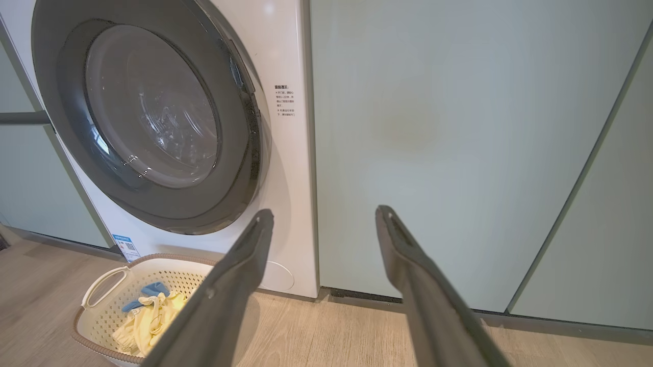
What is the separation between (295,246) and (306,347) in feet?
0.745

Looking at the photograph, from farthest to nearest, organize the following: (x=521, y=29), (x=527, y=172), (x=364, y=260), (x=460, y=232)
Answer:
(x=364, y=260) > (x=460, y=232) > (x=527, y=172) > (x=521, y=29)

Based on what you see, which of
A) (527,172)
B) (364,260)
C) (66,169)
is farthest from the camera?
(66,169)

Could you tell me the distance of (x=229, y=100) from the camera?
37.4 centimetres

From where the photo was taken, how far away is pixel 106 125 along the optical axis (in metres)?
0.506

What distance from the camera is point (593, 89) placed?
31.4 centimetres

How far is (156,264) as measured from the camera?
60.2 cm

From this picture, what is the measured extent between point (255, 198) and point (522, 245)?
50.8cm

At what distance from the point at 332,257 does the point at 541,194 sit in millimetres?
391

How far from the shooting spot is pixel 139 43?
0.403m

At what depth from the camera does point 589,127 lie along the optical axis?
336 millimetres

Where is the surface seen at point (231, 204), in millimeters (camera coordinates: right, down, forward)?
(-175, 39, 464)

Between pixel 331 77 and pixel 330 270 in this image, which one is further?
pixel 330 270

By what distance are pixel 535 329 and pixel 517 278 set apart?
22.4 cm

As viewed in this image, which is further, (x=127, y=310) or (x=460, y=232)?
(x=127, y=310)

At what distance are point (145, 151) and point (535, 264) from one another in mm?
822

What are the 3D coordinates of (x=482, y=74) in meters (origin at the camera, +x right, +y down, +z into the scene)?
(0.210, -0.146, 0.329)

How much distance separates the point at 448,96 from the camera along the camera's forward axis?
349mm

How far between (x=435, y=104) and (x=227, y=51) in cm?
30.2

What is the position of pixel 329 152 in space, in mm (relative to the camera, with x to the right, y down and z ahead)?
(6, -51, 422)

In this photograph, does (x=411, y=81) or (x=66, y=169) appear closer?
(x=411, y=81)

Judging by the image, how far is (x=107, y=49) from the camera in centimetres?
42.5

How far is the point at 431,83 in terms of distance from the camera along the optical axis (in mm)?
345
